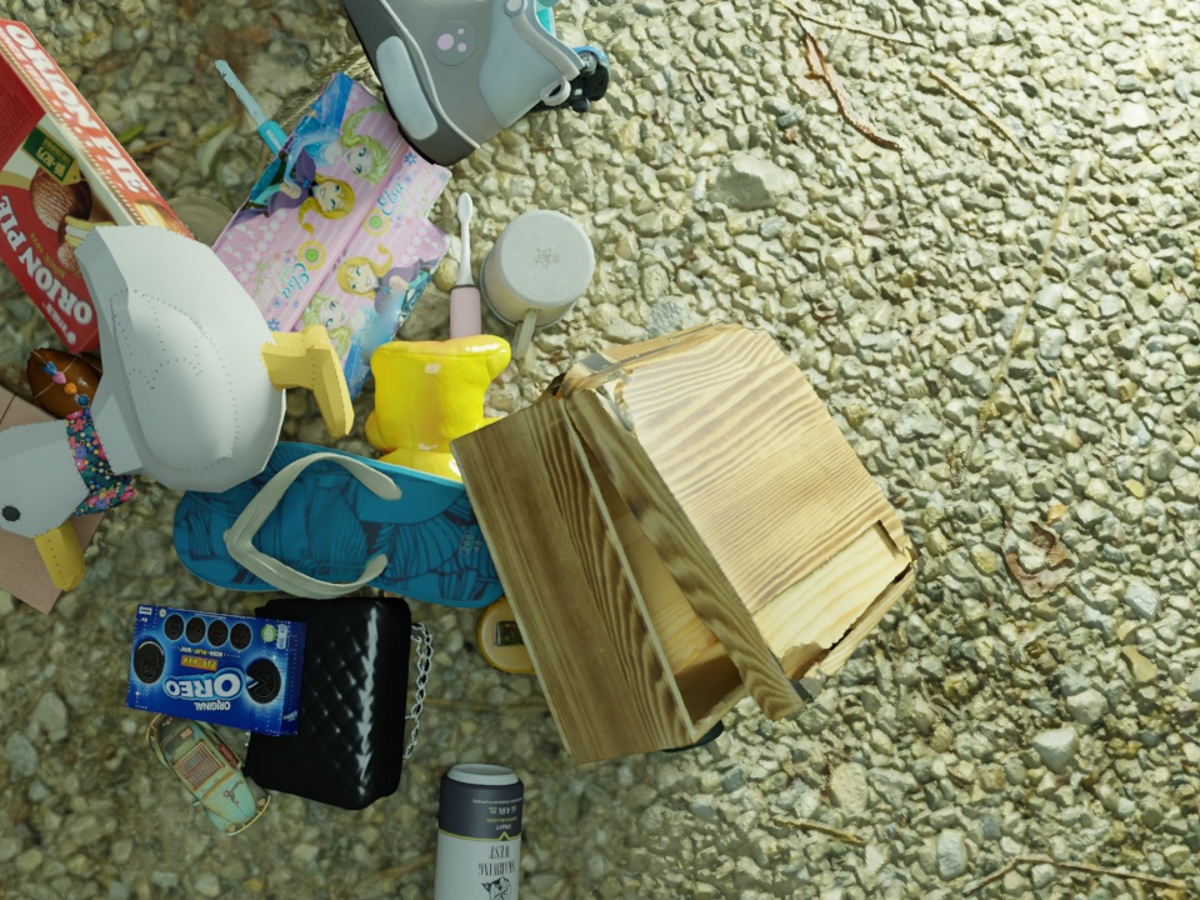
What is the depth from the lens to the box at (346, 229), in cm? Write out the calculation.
Edges: (350, 77), (350, 394)
Actual span across the line of sight ≈ 25.1 cm
Apparent span = 394 - 77 = 317 px
Focal length ≈ 1150 px
Depth = focal length * actual span / apparent span = 1150 * 25.1 / 317 = 91.1 cm
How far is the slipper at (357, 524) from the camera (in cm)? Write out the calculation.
Edges: (172, 530), (490, 555)
Actual span across the line of sight ≈ 23.2 cm
Apparent span = sqrt((490 - 172)^2 + (555 - 530)^2) = 319 px
Depth = focal length * actual span / apparent span = 1150 * 23.2 / 319 = 83.6 cm
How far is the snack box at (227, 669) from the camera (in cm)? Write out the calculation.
Edges: (130, 660), (301, 681)
Actual span across the line of sight ≈ 12.9 cm
Apparent span = sqrt((301 - 130)^2 + (681 - 660)^2) = 172 px
Depth = focal length * actual span / apparent span = 1150 * 12.9 / 172 = 86.2 cm
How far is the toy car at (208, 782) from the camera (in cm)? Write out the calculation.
Edges: (156, 715), (249, 826)
Actual span across the line of sight ≈ 11.1 cm
Apparent span = sqrt((249 - 156)^2 + (826 - 715)^2) = 145 px
Depth = focal length * actual span / apparent span = 1150 * 11.1 / 145 = 88.0 cm
